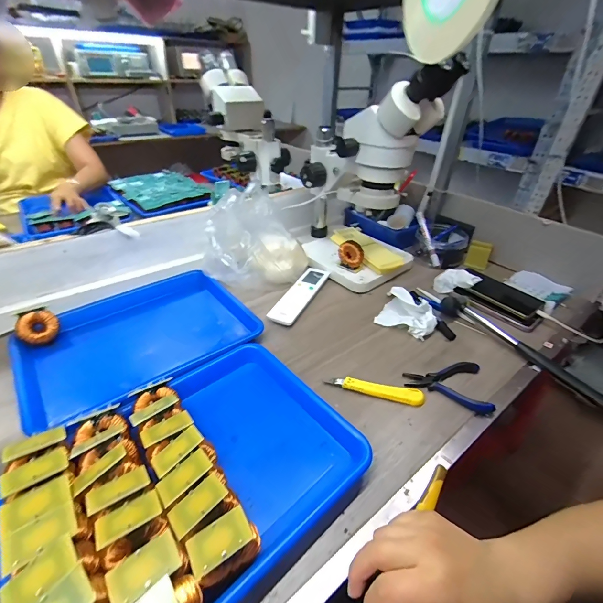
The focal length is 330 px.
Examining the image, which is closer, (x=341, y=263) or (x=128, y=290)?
(x=128, y=290)

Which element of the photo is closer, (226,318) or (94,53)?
(226,318)

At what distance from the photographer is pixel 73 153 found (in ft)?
3.416

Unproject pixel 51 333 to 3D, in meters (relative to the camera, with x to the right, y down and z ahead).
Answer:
(-0.398, 0.051, 0.518)

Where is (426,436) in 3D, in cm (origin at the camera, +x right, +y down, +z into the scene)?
(16.0, 17.3, 41.6)

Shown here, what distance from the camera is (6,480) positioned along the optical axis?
0.974 ft

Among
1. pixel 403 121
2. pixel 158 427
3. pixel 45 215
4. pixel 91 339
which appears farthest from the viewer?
pixel 45 215

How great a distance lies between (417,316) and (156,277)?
0.504 m

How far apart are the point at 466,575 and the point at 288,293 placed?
0.473m

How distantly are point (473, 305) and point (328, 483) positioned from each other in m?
0.453

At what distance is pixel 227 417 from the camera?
46.3 cm

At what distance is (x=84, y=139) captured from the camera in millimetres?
1041

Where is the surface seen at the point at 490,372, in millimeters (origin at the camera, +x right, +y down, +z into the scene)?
(292, 110, 501)

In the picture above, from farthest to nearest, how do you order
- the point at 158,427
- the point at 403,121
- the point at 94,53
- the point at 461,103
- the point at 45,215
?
1. the point at 94,53
2. the point at 45,215
3. the point at 461,103
4. the point at 403,121
5. the point at 158,427

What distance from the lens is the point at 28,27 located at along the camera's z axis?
171.2 cm

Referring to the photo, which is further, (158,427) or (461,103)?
(461,103)

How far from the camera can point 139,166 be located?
2.169 meters

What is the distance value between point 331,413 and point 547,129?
1290mm

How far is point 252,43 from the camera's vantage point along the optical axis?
2.289m

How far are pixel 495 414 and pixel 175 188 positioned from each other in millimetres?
1022

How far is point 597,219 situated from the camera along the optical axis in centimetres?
105.0

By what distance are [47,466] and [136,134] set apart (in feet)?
6.677

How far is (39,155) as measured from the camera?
1.008 metres
